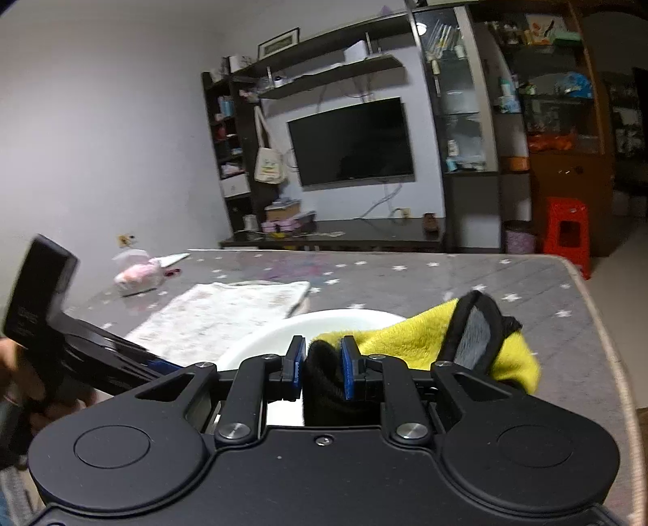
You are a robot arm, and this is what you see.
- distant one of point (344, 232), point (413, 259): point (344, 232)
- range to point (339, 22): 1.8m
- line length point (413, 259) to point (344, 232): 1.6m
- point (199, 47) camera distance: 2.2m
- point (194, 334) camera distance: 0.4m
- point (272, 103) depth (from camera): 2.5m
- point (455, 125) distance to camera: 1.6m
